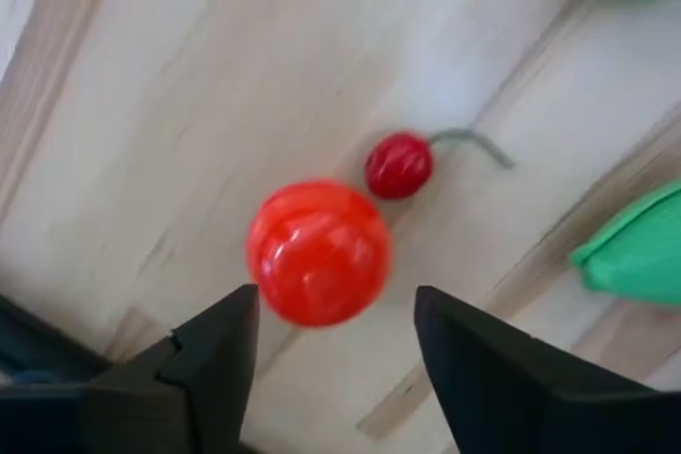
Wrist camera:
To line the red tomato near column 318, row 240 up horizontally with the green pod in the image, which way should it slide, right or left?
Right.

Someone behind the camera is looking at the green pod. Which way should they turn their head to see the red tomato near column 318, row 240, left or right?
Left.

